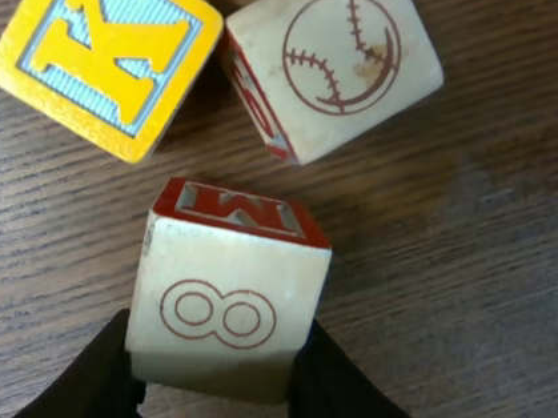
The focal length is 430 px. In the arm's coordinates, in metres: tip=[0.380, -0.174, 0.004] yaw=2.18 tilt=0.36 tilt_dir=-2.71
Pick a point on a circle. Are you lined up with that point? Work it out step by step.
Circle: pixel (329, 56)
Spot straight below the gripper: (213, 332)
Error right in the picture ≈ 0.019 m
Error up in the picture ≈ 0.056 m
Picture right, in the arm's axes = (cos(yaw), sin(yaw)) = (cos(2.18), sin(2.18)) = (-0.572, 0.820)
Picture up, in the arm's axes = (-sin(yaw), cos(yaw)) = (-0.820, -0.572)
Move = error right × picture right + error up × picture up = 0.019 × (-0.572, 0.820) + 0.056 × (-0.820, -0.572) = (-0.057, -0.016) m
Goal = tip + move = (0.380, -0.174) + (-0.057, -0.016) = (0.323, -0.190) m
Length of the move = √((-0.057)² + (-0.016)²) = 0.059 m
Lined up (within 0.02 m)? 0.059 ≥ 0.02, so no
